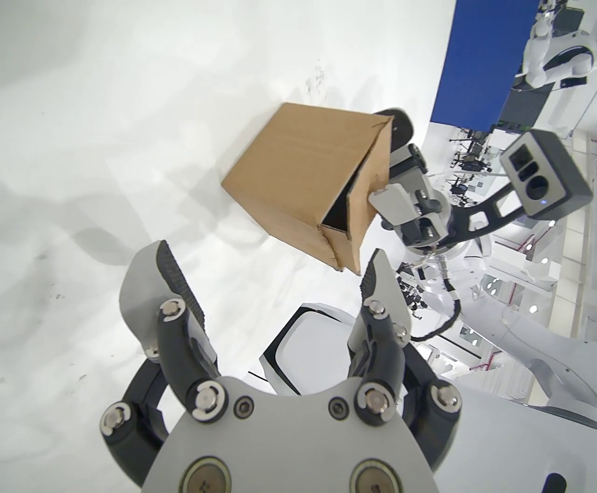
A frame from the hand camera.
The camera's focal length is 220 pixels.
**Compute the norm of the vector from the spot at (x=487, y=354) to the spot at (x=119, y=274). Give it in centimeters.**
That's roughly 778.2 centimeters.

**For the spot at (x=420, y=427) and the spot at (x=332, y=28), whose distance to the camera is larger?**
The spot at (x=332, y=28) is the more distant one.

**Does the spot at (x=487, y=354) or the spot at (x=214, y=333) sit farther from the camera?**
The spot at (x=487, y=354) is further.

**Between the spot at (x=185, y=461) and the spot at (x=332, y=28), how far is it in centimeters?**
Somewhere around 25.7 centimeters.

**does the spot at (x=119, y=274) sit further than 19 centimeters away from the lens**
No

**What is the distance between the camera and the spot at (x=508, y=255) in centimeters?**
Roughly 637.2 centimeters from the viewpoint.

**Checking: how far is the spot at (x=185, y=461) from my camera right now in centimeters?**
Its depth is about 4.8 centimeters.

